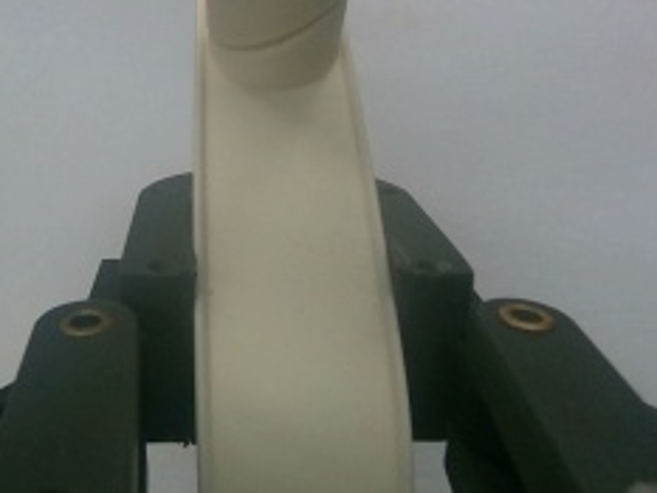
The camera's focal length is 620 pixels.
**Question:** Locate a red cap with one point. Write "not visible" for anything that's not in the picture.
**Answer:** not visible

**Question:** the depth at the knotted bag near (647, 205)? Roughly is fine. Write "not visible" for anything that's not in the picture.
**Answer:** not visible

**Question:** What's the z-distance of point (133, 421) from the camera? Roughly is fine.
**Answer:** Somewhere near 57 mm.

